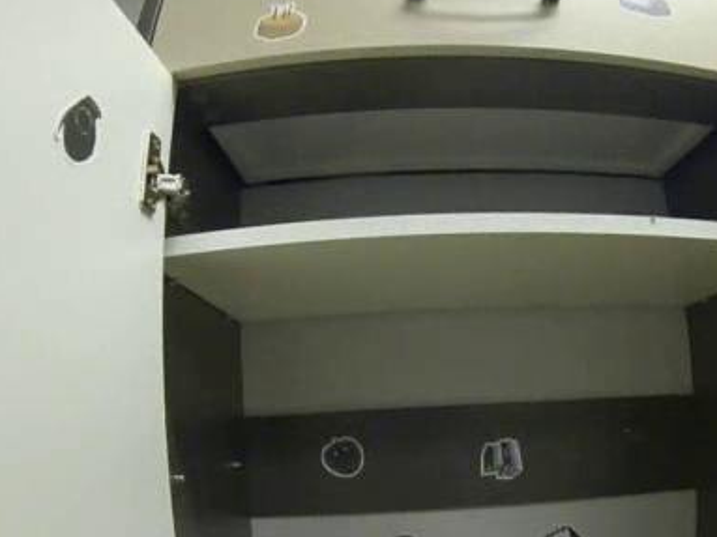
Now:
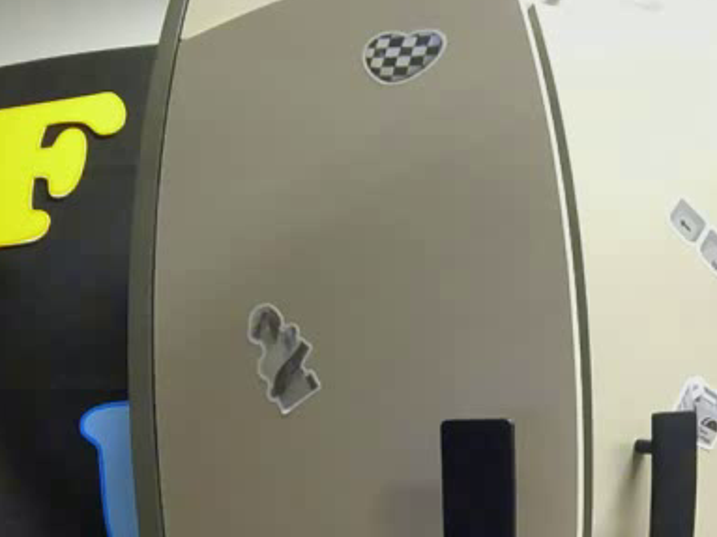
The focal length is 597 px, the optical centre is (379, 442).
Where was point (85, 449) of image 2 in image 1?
hidden
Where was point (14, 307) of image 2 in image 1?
hidden
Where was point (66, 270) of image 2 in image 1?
hidden
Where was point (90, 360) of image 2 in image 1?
hidden
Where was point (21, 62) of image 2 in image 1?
hidden
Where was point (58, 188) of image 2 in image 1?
hidden
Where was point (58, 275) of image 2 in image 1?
hidden
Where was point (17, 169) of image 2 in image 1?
hidden
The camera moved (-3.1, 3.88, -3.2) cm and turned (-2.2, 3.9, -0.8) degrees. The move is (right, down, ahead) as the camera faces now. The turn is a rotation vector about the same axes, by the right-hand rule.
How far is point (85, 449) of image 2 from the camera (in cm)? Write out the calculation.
Match in image 1: hidden, so can't triangulate
Depth by eye ≈ 83.8 cm
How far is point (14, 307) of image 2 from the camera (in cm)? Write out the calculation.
Match in image 1: hidden, so can't triangulate
Depth by eye ≈ 79.4 cm
